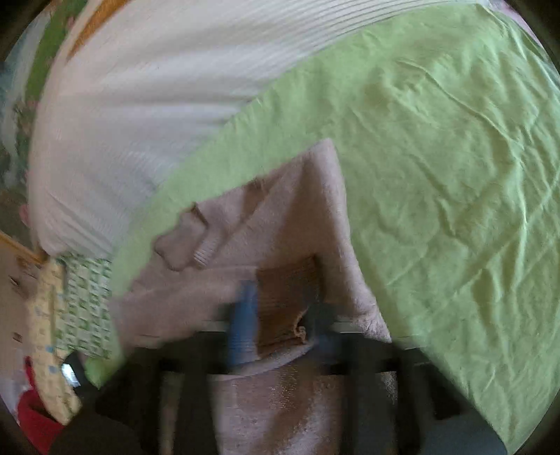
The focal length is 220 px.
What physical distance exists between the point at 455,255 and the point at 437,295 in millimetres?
30

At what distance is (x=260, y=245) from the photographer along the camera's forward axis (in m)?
0.215

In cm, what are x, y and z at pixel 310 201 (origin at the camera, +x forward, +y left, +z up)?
(17.8, -2.8, 2.6)

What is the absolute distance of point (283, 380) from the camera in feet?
0.498

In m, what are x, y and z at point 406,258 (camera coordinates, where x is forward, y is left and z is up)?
(0.131, -0.091, -0.018)

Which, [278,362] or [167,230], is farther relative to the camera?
[167,230]

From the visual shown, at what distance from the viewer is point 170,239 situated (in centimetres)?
32.7

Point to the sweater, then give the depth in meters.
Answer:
(290, 224), 0.195 meters

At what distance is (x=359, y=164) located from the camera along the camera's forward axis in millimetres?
179

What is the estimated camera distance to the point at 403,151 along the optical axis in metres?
0.152

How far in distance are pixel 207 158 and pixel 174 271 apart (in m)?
0.188

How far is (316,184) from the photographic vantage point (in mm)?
174

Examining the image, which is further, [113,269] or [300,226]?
[113,269]

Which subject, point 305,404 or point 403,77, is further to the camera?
point 403,77

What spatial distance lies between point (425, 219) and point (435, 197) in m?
0.020

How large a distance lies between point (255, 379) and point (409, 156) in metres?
0.240

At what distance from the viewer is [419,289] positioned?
118mm

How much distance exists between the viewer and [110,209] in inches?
14.70
